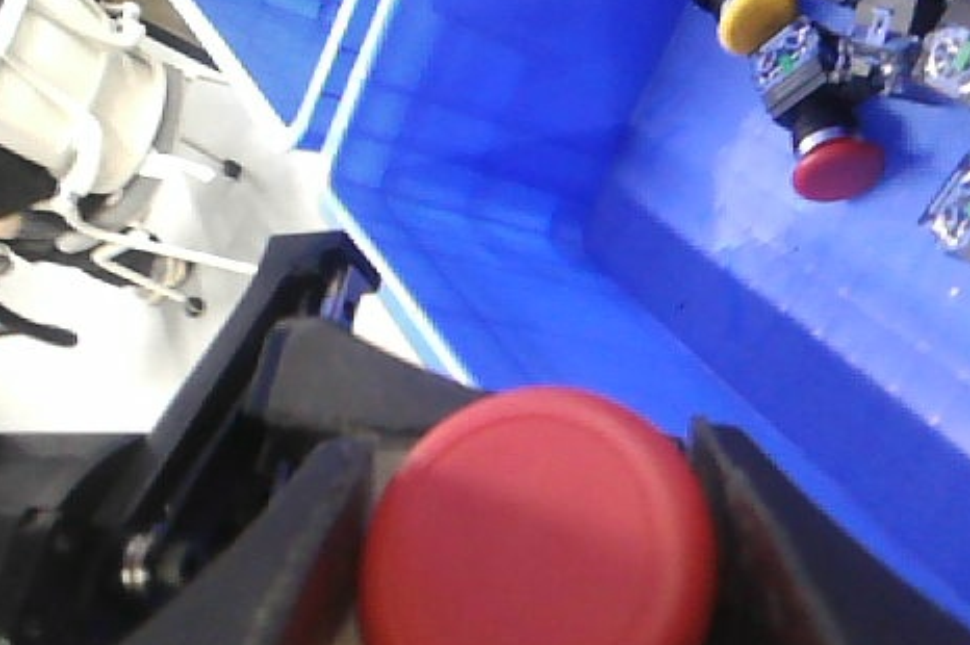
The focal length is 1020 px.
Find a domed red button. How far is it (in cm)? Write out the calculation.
Location: (542, 562)
Edges: (361, 570), (717, 570)
Apparent span = 717 - 361 = 356 px
Actual span ~ 3.4 cm
Depth = focal length * actual span / apparent span = 1020 * 3.4 / 356 = 9.7 cm
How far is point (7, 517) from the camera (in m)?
0.154
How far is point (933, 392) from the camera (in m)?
0.374
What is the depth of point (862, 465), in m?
0.392
